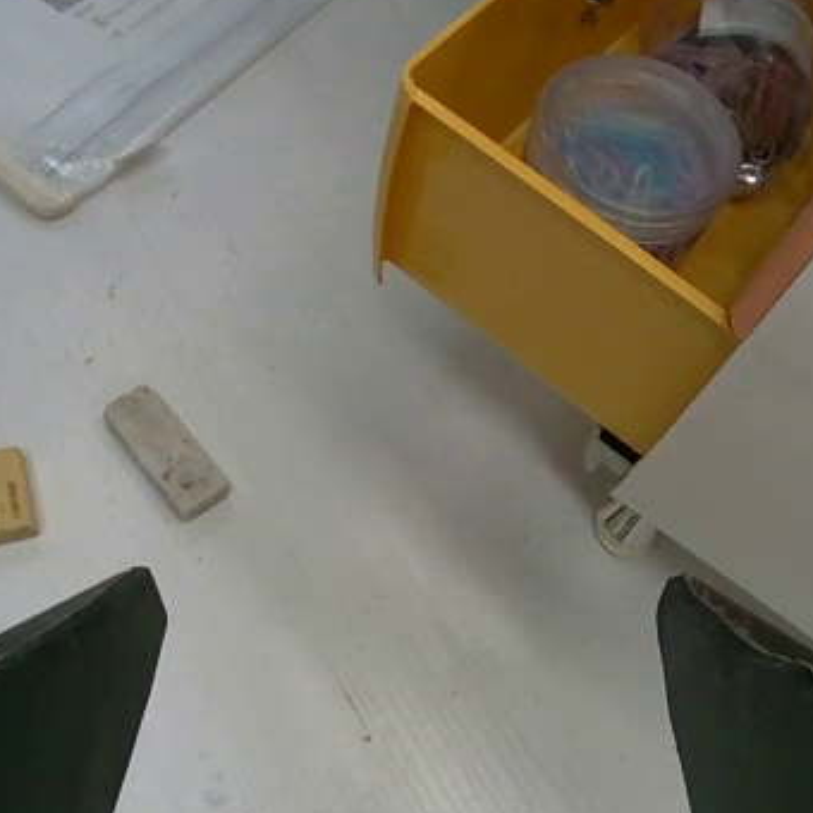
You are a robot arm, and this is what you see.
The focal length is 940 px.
Q1. Determine the left-right offset of the grey eraser from the fingertips.
[1] 100 millimeters right
[2] 100 millimeters left
A1. [2] 100 millimeters left

Q2. How far to go forward till I'm level with the grey eraser?
[1] 300 millimeters
[2] 588 millimeters
[3] 78 millimeters
[4] 153 millimeters
A2. [4] 153 millimeters

